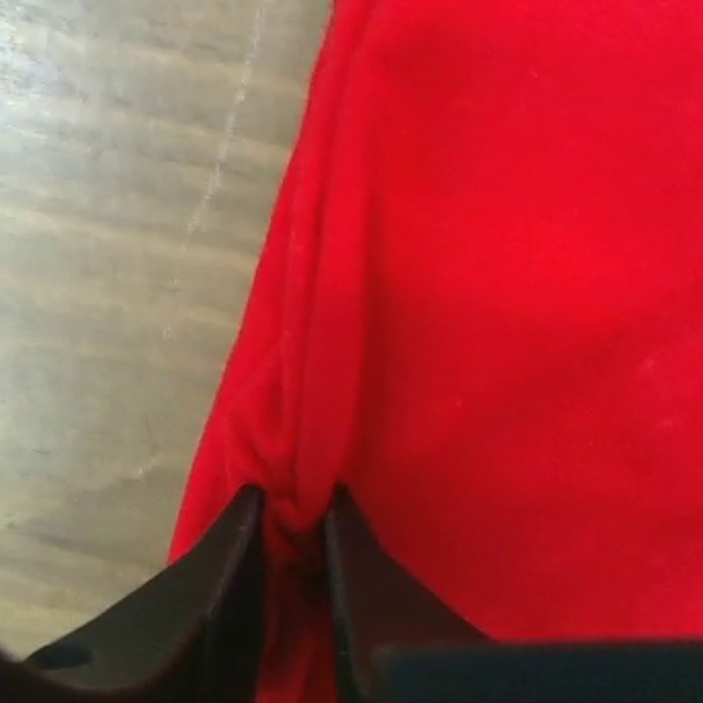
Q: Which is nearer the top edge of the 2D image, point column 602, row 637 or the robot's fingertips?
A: The robot's fingertips.
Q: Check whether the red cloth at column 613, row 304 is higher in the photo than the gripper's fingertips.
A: Yes.
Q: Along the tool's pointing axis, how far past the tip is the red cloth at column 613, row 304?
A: 2.2 centimetres.
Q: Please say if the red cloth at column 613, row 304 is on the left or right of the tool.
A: Right.
